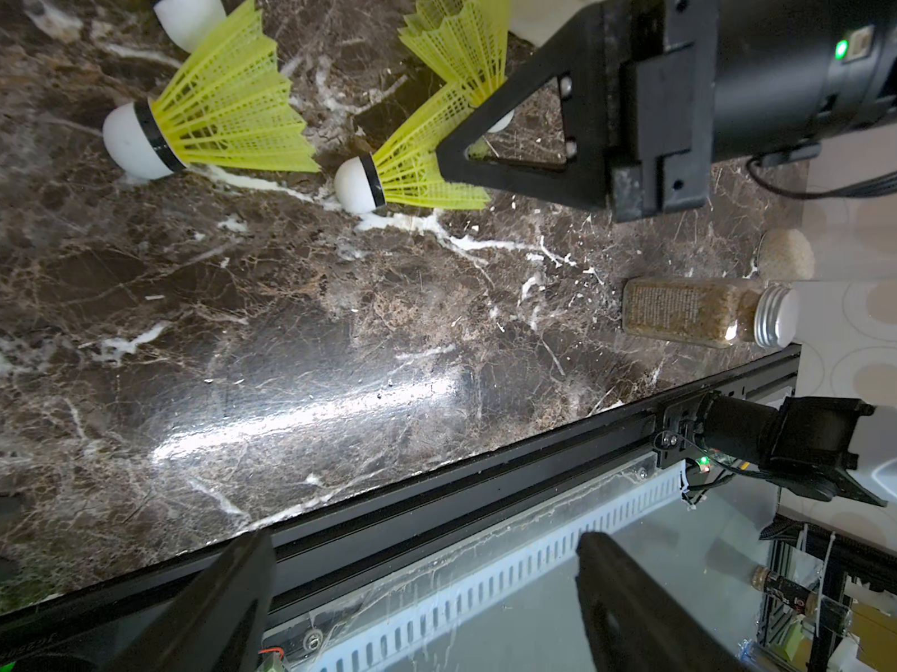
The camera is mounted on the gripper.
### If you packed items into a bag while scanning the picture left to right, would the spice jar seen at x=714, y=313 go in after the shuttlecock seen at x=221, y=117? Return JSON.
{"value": "yes"}

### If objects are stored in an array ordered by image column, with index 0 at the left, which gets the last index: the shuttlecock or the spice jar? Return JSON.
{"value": "the spice jar"}

